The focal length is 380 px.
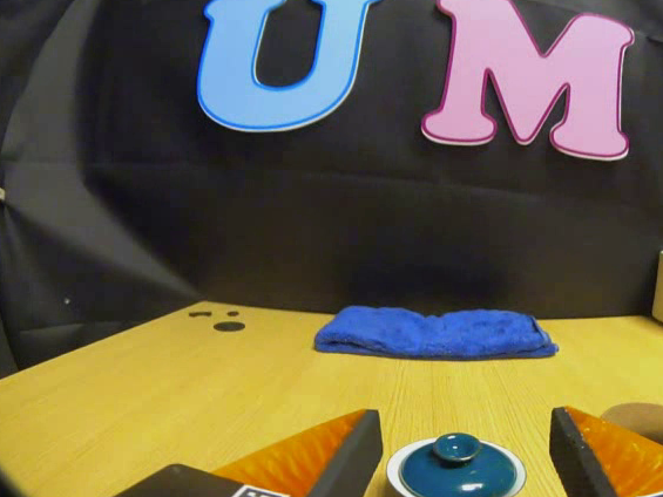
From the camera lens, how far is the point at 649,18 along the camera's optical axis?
0.426m

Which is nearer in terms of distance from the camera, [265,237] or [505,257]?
[505,257]

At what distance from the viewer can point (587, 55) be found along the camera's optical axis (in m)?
0.489

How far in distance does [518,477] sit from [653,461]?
0.111 m

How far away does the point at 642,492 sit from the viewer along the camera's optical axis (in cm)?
5.4

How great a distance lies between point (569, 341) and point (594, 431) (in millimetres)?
491

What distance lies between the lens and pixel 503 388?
366 mm

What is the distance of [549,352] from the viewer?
1.453 feet

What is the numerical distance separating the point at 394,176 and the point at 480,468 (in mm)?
532

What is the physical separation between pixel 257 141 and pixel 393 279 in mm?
370

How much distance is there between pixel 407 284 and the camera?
0.658m

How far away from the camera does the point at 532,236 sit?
0.591 metres

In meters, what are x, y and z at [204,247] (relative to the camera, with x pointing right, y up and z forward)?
(-0.259, 0.001, 0.730)

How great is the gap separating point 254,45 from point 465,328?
2.204 feet

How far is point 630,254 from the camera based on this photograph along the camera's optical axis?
21.84 inches

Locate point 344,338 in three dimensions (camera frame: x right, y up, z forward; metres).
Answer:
(0.013, -0.142, 0.528)

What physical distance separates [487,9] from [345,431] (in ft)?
2.374

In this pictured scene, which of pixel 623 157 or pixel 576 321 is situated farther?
pixel 576 321

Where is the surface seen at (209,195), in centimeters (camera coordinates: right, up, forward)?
(-24.1, 10.9, 69.4)

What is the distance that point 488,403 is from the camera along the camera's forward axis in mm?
333
